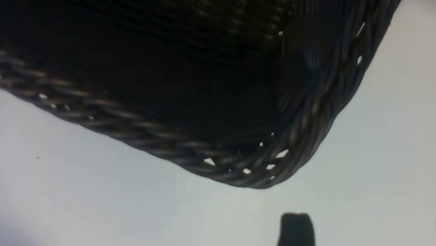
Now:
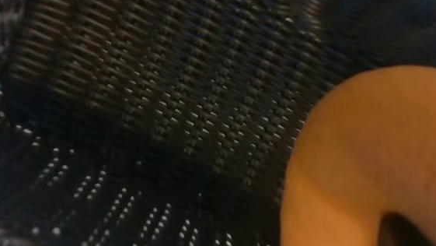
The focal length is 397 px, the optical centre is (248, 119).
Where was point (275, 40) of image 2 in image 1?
out of view
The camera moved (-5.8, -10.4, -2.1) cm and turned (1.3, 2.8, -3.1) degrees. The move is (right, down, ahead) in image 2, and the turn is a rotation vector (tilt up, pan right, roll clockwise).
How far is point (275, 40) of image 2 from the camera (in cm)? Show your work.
In image 1: out of view, so can't triangulate
Estimated depth ≈ 30.7 cm
